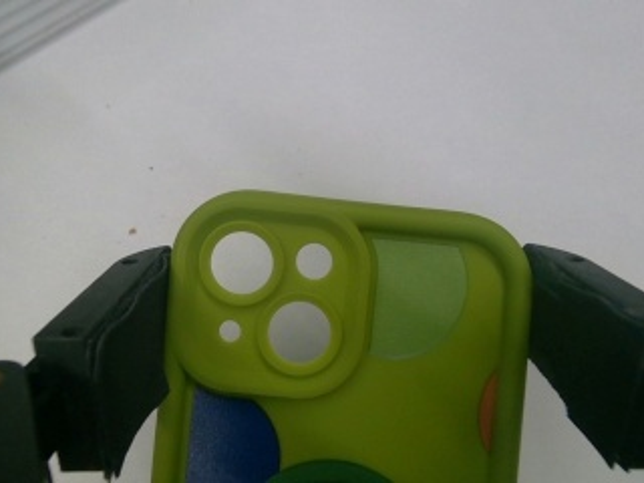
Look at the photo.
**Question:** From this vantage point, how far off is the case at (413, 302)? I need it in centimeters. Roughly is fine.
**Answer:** Approximately 9 centimeters.

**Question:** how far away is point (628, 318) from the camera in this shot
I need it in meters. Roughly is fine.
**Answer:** It's 0.07 meters away.

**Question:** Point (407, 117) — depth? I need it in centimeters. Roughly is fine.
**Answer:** Roughly 19 centimeters.

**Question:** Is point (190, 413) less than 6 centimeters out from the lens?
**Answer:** No

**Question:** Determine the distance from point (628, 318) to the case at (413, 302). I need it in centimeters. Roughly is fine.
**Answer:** About 4 centimeters, straight-line.

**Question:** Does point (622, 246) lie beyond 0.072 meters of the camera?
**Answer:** Yes

